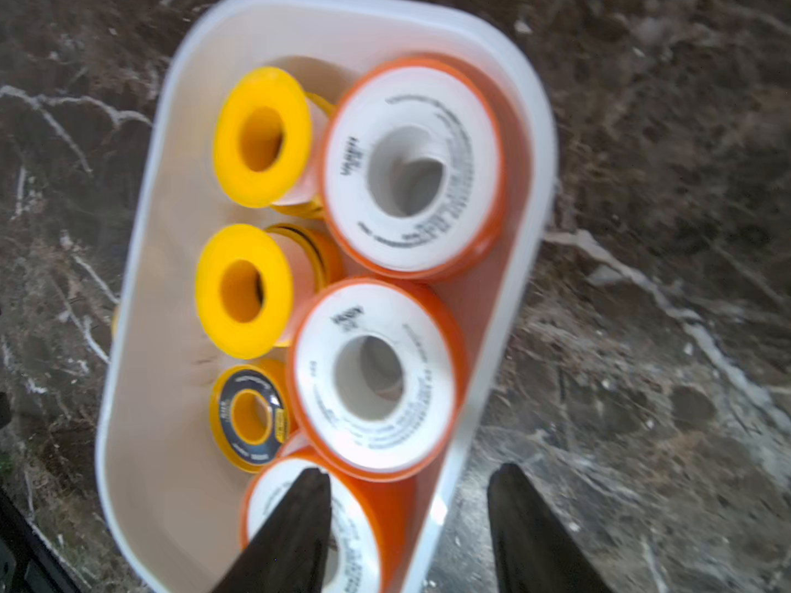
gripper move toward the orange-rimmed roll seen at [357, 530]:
left 2cm / down 6cm / forward 3cm
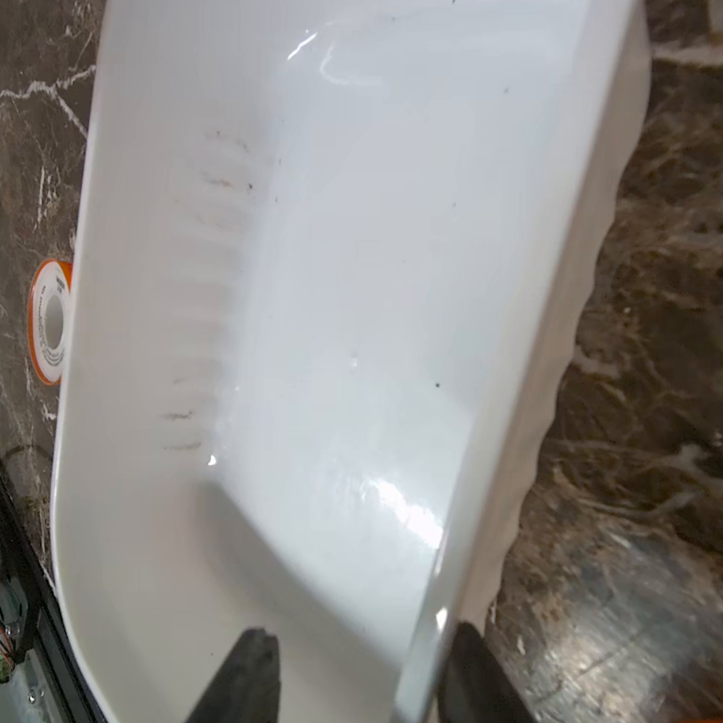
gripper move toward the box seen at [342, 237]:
left 1cm / up 5cm / forward 11cm
